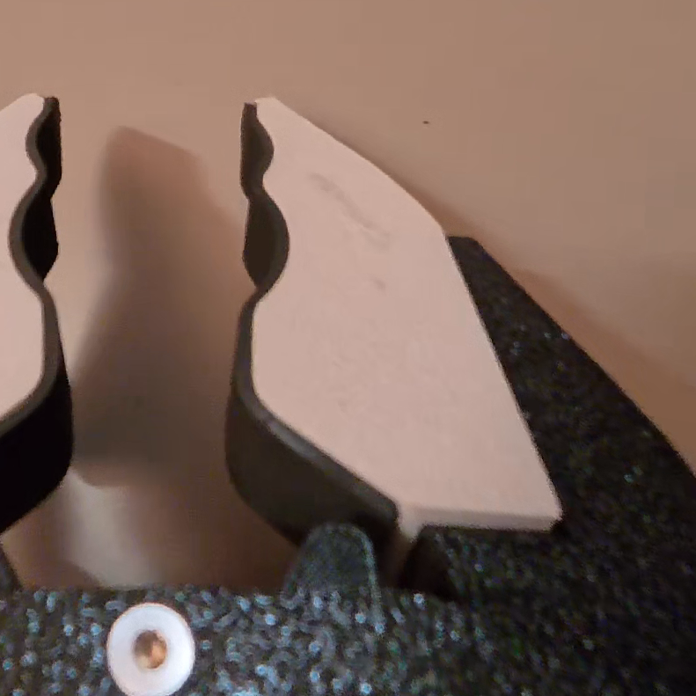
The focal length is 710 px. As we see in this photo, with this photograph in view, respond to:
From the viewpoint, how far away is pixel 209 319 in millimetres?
147

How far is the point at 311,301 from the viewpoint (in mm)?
85

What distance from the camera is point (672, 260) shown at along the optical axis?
0.15 m

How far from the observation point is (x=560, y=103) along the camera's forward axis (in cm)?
14.7

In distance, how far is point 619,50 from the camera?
0.484 feet

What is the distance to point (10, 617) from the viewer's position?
53mm

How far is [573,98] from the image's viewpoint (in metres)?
0.15

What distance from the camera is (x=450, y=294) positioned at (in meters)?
0.09
